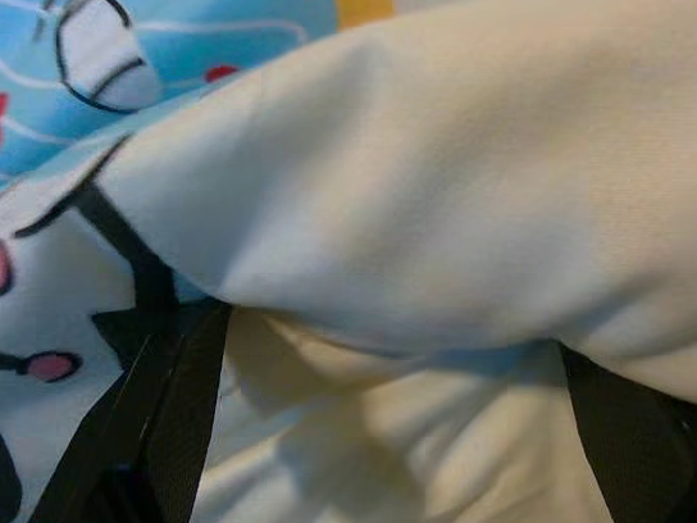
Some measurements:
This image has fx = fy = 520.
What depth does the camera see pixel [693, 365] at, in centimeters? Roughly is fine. 7 cm
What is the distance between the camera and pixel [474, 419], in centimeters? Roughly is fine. 11 cm
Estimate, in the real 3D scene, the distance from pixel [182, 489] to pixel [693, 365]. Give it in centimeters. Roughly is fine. 7 cm
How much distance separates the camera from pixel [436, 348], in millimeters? 86 mm
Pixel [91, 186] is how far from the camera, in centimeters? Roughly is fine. 7 cm
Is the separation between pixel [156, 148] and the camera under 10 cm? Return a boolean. true
